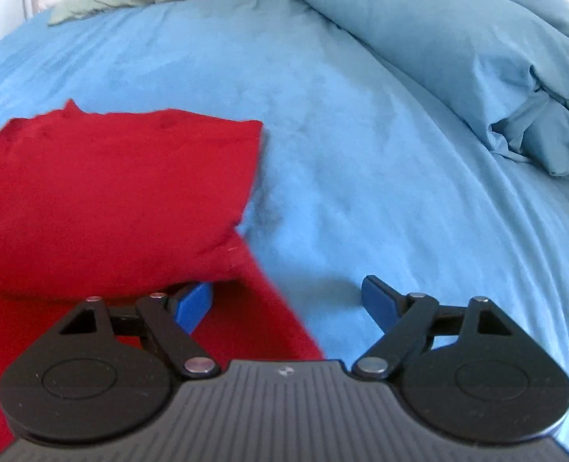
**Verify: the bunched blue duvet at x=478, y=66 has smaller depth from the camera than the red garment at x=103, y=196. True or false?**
False

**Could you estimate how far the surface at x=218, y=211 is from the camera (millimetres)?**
Maybe 158 millimetres.

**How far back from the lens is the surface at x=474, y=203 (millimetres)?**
Depth: 194 millimetres.

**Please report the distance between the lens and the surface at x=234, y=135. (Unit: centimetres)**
Approximately 19.7 centimetres.

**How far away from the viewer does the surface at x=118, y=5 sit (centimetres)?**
The camera is 58.0 centimetres from the surface at x=118, y=5.

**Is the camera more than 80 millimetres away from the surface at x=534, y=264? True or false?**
True

